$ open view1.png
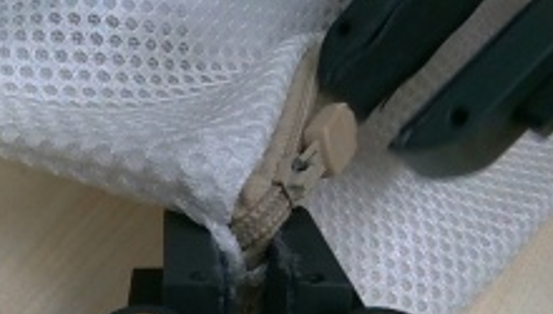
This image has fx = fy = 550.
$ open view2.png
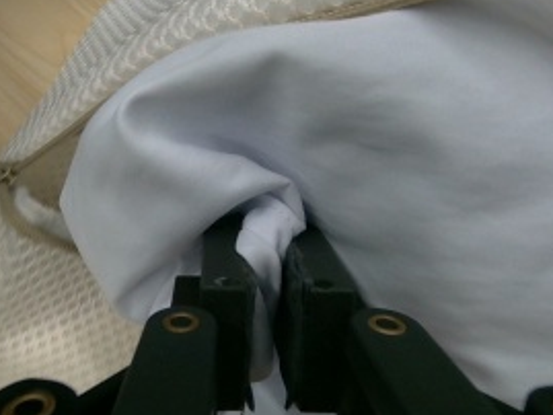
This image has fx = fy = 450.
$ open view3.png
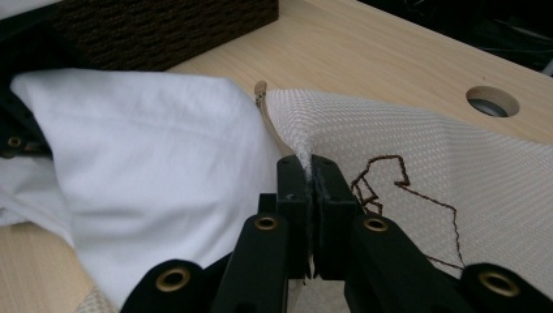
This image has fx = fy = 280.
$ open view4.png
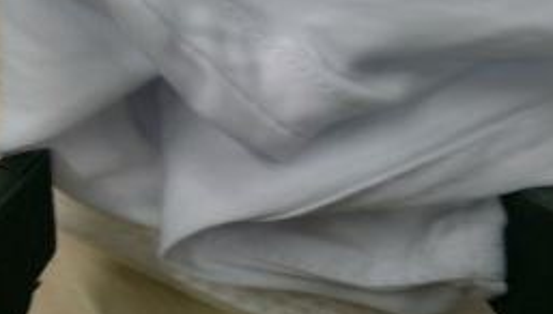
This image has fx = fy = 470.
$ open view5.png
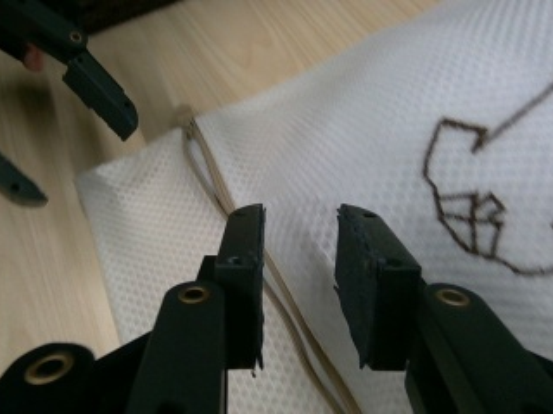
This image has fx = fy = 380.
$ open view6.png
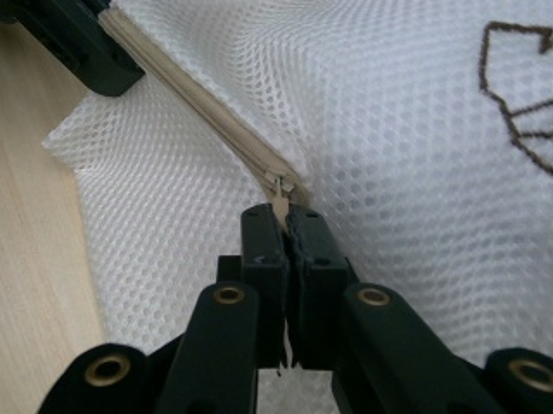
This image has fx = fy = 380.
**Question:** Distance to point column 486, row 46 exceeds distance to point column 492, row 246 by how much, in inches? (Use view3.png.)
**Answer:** 49.8 inches

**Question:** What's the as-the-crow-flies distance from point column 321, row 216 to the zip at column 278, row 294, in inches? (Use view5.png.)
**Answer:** 1.5 inches

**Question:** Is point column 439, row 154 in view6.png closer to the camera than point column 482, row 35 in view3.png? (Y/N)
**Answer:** Y

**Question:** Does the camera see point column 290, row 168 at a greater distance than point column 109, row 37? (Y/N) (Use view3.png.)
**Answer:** N

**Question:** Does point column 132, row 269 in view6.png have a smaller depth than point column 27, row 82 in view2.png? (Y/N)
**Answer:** Y

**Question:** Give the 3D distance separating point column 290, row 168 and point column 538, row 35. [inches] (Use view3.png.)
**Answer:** 78.7 inches

